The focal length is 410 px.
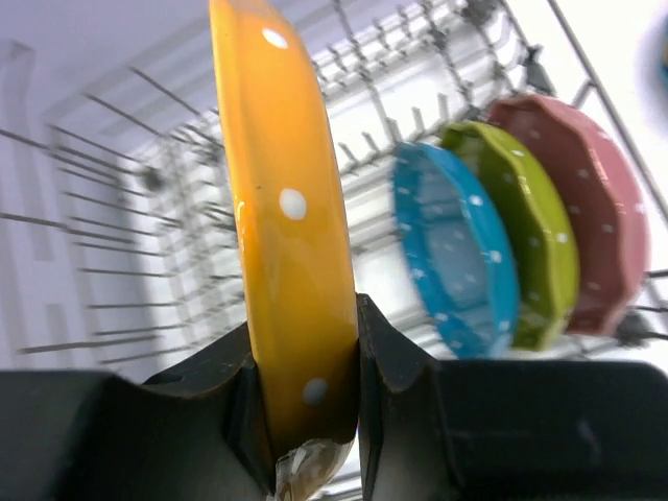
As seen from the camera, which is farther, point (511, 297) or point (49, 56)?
point (49, 56)

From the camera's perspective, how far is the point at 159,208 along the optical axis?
1.777 feet

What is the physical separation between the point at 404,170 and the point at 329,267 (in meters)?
0.295

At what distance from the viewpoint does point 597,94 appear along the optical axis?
42.6 centimetres

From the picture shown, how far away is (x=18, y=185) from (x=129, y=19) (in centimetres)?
19.0

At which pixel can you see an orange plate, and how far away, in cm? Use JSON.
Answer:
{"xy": [288, 210], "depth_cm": 8.6}

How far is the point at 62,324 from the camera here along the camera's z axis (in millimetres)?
365

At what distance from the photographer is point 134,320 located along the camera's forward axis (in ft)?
1.487

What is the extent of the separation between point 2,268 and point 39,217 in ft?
0.232

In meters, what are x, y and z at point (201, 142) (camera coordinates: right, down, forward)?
(-0.175, -0.147, 0.528)

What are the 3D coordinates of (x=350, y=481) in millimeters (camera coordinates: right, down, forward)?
(14, 246, 442)

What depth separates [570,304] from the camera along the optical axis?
25.3 centimetres

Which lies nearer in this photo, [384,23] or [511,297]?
[511,297]

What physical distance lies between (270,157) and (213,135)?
1.583 feet

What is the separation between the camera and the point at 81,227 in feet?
1.423

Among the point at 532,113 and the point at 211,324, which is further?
the point at 211,324

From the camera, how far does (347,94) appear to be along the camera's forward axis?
1.587ft

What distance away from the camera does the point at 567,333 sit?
1.035ft
